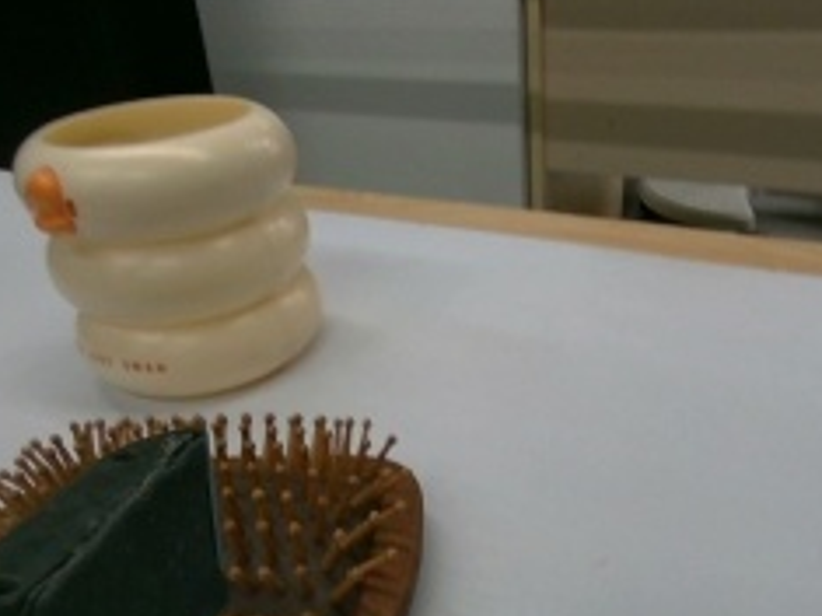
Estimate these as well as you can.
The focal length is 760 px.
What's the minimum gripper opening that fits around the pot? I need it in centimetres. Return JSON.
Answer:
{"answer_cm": 9.5}
